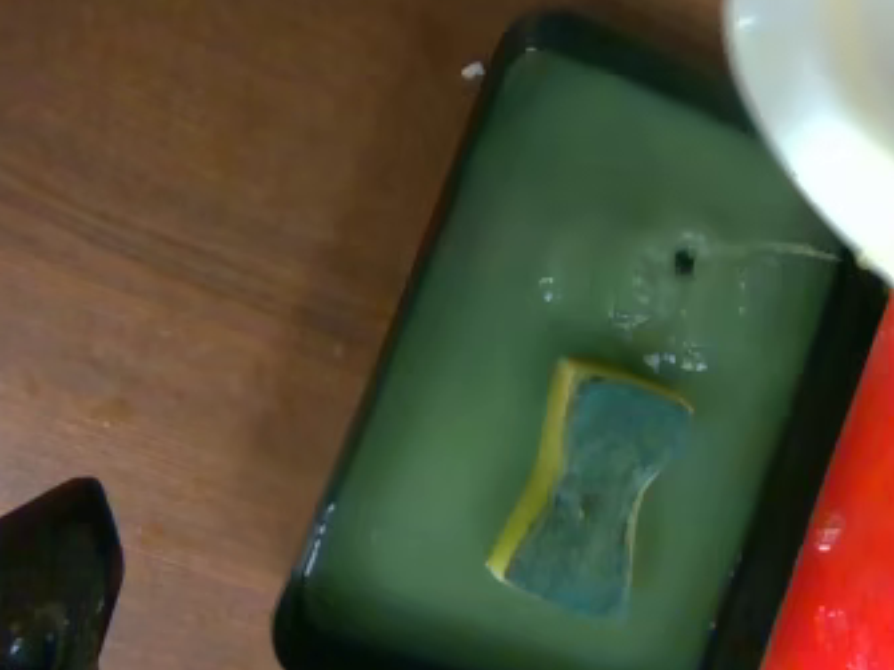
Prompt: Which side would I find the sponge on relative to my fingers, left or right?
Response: Right.

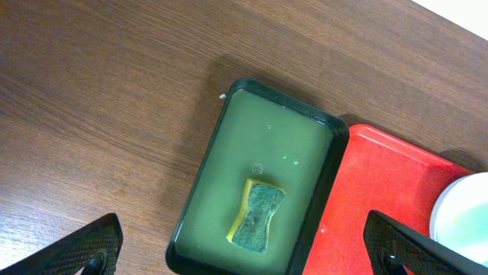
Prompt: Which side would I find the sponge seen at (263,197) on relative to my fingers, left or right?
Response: Right.

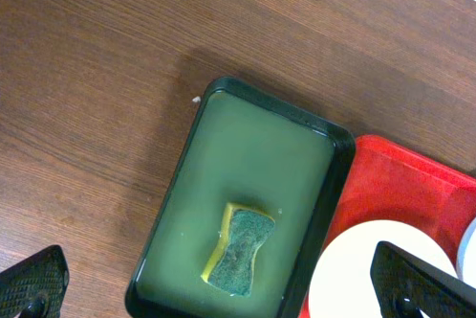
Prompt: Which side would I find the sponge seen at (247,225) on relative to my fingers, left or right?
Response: Right.

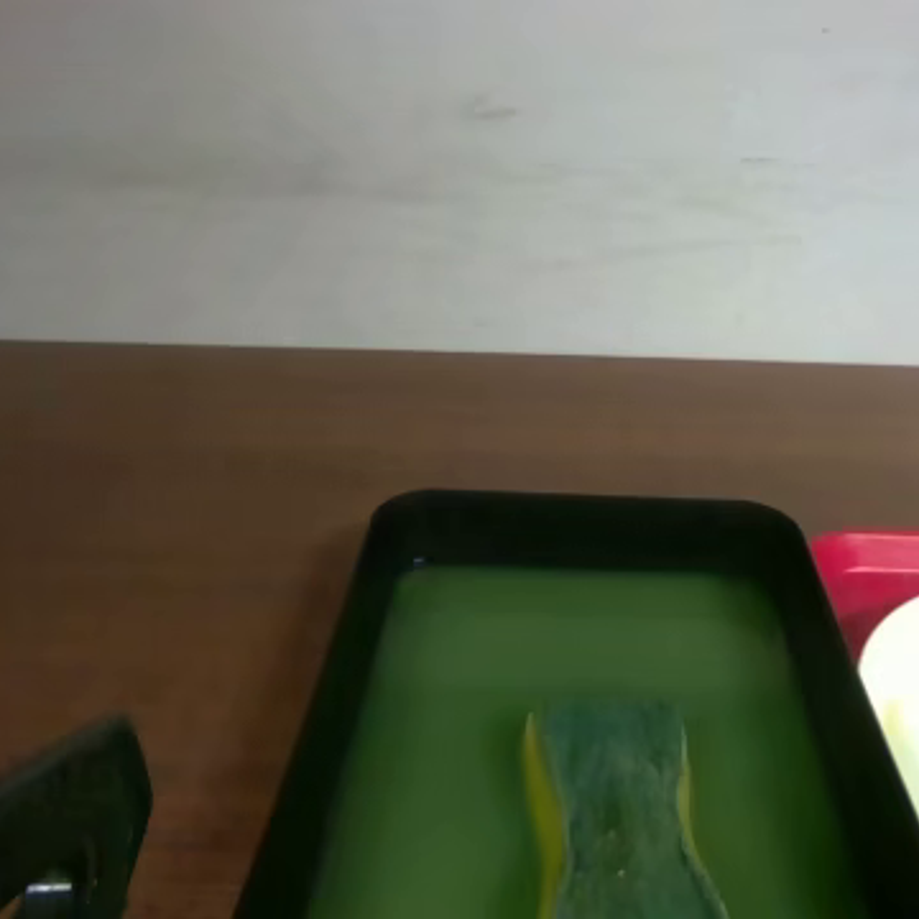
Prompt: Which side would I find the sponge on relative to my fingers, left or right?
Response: Right.

